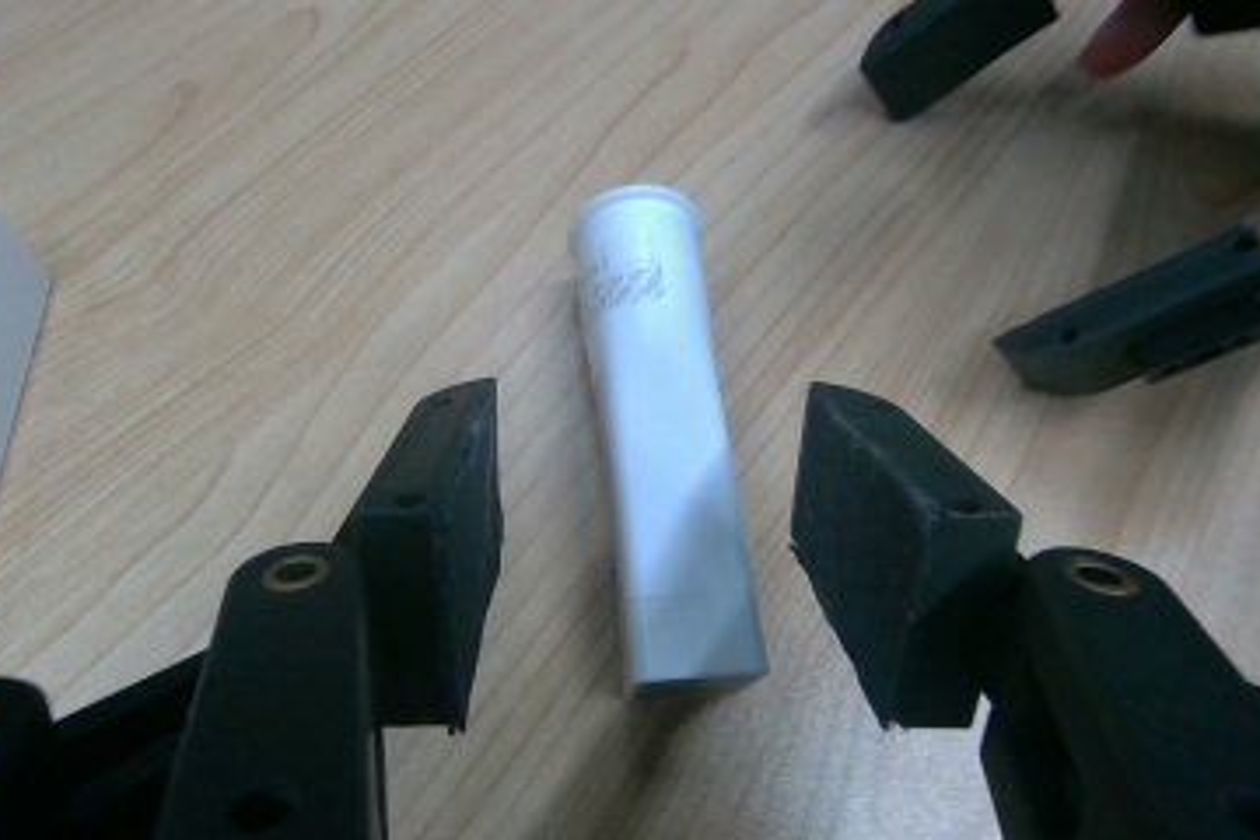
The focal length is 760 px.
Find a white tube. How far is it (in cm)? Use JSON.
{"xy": [691, 621], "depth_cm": 10.7}
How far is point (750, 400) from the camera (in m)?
0.150
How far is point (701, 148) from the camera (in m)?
0.186
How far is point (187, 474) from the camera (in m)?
0.141
